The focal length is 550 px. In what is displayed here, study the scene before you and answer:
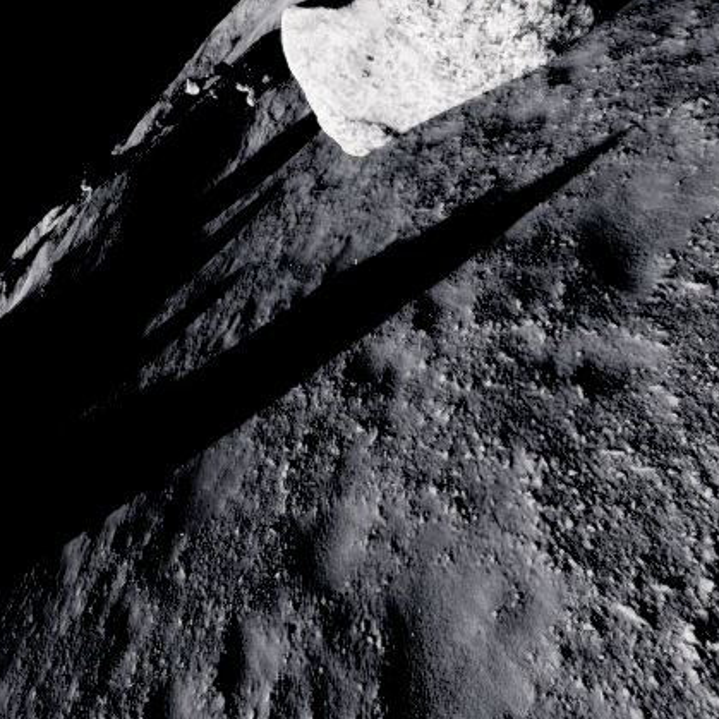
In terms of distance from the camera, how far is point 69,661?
654 cm

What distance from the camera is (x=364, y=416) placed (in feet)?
19.6

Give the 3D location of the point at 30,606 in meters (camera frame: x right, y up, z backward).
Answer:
(-4.90, -3.67, -7.83)

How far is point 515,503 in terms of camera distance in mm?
4270

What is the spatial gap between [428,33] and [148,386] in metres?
7.59

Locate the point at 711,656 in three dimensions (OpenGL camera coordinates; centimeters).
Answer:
(188, -160, -304)

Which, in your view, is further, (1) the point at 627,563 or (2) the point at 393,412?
(2) the point at 393,412

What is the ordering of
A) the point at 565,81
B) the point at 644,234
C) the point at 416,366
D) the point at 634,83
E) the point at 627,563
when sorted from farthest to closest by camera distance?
the point at 565,81, the point at 634,83, the point at 416,366, the point at 644,234, the point at 627,563

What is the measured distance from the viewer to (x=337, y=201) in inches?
397

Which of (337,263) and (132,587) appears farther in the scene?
(337,263)

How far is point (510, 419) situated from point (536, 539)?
1092 millimetres

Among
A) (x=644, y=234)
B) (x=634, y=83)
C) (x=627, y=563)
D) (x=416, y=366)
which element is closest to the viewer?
(x=627, y=563)

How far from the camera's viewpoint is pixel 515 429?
468 cm

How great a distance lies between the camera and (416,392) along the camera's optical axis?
18.7 ft

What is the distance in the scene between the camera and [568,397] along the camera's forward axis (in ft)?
14.9

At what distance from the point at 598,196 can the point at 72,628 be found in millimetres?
8115

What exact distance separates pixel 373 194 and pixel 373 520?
6.00 meters

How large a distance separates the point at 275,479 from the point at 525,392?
119 inches

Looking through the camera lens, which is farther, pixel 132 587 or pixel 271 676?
pixel 132 587

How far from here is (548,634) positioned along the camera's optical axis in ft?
11.8

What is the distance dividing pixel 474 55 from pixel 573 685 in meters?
8.24

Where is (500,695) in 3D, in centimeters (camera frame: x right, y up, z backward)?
(89, -215, -353)

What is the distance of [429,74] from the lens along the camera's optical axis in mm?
8965
